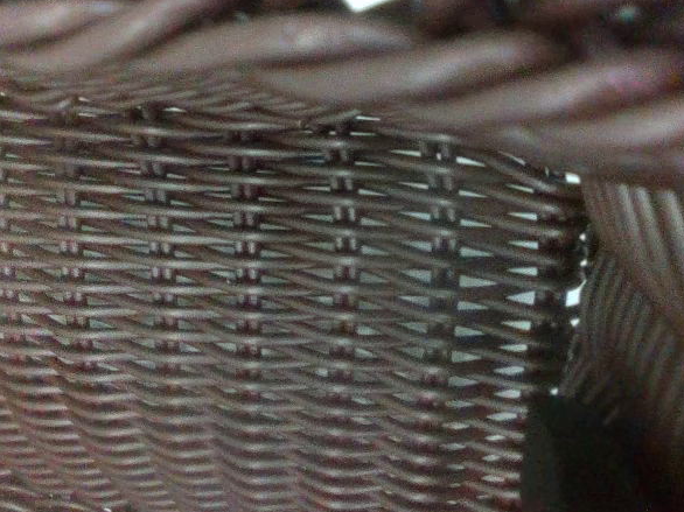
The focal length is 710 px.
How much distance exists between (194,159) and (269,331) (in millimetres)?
48

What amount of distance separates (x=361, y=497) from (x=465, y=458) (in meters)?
0.033

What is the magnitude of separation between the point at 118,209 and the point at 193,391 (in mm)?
55

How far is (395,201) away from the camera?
166mm

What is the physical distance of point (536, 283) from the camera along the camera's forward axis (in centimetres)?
16.5

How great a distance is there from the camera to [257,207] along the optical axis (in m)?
0.174

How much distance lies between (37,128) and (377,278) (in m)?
0.093

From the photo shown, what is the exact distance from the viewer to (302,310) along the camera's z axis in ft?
0.596

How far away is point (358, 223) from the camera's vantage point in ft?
0.556

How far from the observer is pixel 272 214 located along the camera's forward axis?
174 millimetres

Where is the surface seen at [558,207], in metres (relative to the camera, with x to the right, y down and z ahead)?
(0.048, -0.011, 0.158)

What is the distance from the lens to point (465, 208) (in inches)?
6.42

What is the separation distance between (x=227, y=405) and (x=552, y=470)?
0.113 meters

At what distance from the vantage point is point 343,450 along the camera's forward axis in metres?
0.191

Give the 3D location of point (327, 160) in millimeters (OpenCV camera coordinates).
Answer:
(-3, -23, 167)

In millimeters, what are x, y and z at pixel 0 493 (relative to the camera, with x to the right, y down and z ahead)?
(-114, 80, 237)

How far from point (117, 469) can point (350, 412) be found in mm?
83

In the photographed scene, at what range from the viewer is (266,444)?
19.7 centimetres
